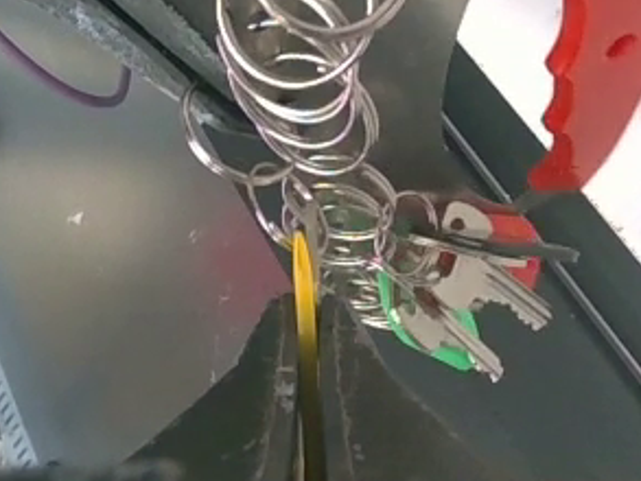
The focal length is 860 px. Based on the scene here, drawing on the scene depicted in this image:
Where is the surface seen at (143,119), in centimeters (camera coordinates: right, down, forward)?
(-12.2, -8.4, 58.4)

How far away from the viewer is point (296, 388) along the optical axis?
10.1 cm

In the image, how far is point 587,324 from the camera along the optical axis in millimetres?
369

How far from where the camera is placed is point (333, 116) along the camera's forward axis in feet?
0.488

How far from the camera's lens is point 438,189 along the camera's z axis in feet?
0.571

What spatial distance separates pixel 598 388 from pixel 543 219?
0.252 ft

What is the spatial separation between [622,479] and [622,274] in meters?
0.086

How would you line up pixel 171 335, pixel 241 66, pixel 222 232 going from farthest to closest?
1. pixel 171 335
2. pixel 222 232
3. pixel 241 66

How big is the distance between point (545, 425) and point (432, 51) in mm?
269

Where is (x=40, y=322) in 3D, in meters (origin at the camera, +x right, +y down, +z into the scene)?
(-0.225, 0.066, 0.688)

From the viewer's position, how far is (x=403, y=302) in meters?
0.182

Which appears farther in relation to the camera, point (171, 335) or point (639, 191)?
point (171, 335)

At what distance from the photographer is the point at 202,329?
1.792 ft

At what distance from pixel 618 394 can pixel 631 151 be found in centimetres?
10.2

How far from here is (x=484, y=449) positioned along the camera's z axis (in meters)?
0.402

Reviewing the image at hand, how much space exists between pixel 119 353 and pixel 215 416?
0.539 metres

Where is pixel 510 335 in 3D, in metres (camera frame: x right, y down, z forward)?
(0.087, 0.043, 0.392)

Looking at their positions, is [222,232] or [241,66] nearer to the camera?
[241,66]

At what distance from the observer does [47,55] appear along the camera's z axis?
26.41 inches

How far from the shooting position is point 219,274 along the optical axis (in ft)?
1.748

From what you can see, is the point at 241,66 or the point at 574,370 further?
the point at 574,370

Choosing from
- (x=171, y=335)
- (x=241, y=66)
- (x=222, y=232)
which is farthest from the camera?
(x=171, y=335)

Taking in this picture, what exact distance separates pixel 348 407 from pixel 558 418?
1.007 ft
